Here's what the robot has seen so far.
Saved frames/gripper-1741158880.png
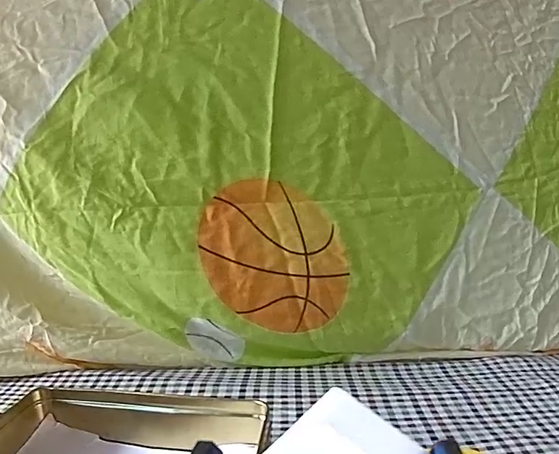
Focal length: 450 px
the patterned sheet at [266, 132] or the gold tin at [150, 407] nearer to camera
The gold tin

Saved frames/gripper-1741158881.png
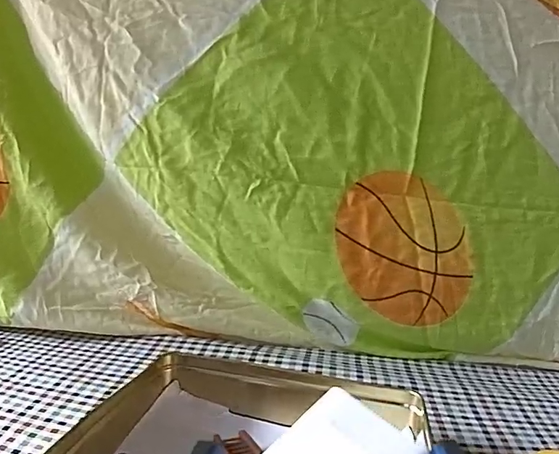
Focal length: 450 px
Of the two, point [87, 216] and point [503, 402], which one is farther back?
Point [87, 216]

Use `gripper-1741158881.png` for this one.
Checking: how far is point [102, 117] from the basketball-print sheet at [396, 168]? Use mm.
311 millimeters

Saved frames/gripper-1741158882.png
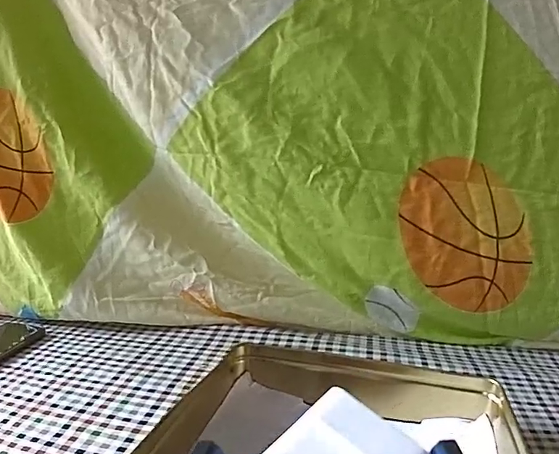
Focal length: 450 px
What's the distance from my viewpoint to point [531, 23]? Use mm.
391 millimeters

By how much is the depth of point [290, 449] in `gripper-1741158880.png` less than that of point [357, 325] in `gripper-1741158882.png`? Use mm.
376 millimeters

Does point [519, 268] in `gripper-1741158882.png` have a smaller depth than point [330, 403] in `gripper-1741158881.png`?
No

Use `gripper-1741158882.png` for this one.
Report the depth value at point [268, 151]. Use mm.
433 millimeters

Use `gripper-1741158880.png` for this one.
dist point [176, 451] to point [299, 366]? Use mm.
212 millimeters

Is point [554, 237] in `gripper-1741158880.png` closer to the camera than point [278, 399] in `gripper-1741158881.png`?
No

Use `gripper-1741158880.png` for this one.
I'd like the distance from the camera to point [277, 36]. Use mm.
440 millimeters

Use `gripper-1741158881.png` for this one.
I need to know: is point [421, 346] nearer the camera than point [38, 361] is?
No

